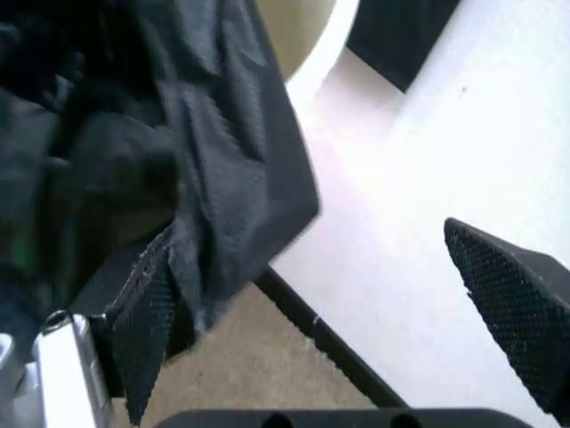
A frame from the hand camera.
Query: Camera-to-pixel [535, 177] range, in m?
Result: Roughly 0.363 m.
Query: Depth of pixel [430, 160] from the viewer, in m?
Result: That's 0.412 m.
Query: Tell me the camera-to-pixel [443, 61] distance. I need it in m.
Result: 0.369 m or so.
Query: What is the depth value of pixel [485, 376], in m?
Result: Close to 0.473 m.
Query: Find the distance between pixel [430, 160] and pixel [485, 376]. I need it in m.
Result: Around 0.295 m, point to point.
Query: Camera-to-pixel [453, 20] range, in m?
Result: I'd estimate 0.351 m.
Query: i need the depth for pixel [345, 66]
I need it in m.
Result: I'd estimate 0.425 m.
